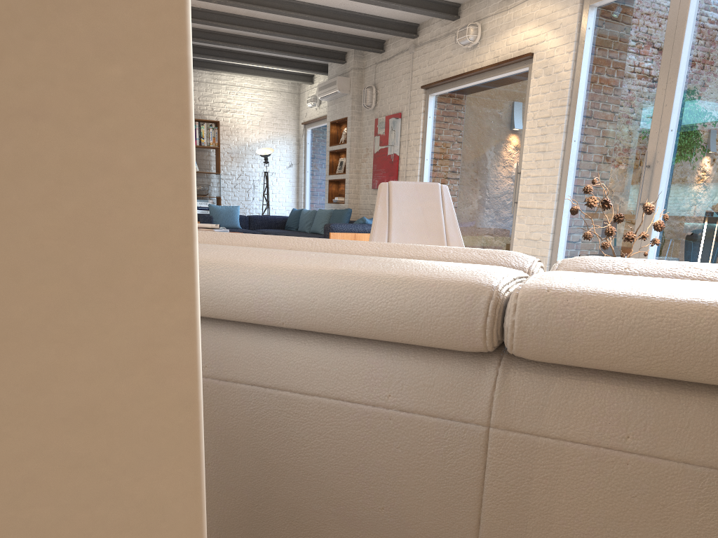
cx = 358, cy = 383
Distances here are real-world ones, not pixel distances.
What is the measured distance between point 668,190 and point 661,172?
0.48 feet

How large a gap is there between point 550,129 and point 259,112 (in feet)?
23.0

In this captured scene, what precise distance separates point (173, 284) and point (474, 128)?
7.16 m

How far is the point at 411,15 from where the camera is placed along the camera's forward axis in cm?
721

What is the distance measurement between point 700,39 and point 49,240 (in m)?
5.37

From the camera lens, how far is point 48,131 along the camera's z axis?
0.37 meters

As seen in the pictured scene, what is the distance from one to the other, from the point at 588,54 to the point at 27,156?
607 centimetres

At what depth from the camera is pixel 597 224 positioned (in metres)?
5.39

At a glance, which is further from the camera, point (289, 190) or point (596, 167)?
point (289, 190)

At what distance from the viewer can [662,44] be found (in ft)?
15.4

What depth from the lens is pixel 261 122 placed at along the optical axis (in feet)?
36.6

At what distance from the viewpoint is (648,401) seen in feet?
2.26

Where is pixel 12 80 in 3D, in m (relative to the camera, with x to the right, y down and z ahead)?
(-0.20, -0.18, 0.35)

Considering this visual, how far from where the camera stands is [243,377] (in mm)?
906

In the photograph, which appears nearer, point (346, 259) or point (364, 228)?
point (346, 259)

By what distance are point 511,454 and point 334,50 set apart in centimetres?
955

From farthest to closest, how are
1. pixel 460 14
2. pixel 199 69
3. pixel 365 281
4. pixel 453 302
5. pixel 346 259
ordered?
pixel 199 69 > pixel 460 14 > pixel 346 259 > pixel 365 281 > pixel 453 302

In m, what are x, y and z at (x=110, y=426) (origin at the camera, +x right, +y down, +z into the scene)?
(-0.17, 0.03, 0.43)

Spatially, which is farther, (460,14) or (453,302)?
(460,14)

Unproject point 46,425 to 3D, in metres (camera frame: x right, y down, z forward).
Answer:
(-0.21, 0.03, 0.41)

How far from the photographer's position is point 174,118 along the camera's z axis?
394mm

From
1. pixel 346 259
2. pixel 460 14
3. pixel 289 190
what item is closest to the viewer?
pixel 346 259

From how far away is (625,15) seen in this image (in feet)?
16.3
